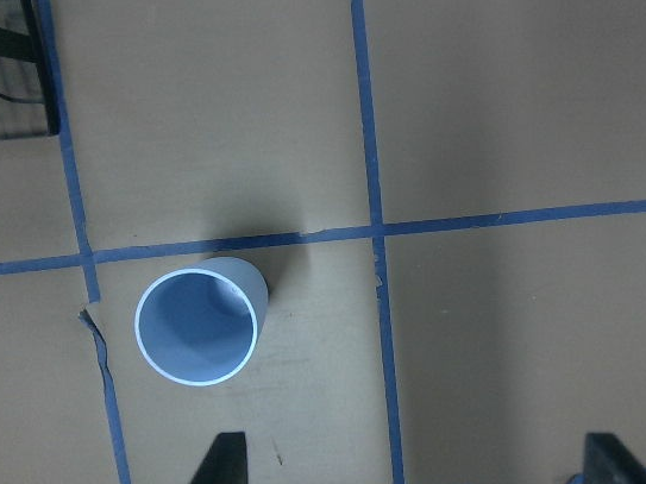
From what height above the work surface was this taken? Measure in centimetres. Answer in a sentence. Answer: The lens's height over the work surface is 44.8 centimeters.
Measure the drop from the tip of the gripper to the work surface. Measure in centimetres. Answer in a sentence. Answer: The fingertips are 30.0 centimeters off the work surface.
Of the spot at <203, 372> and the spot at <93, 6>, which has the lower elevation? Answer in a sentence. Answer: The one that's lower is the spot at <93, 6>.
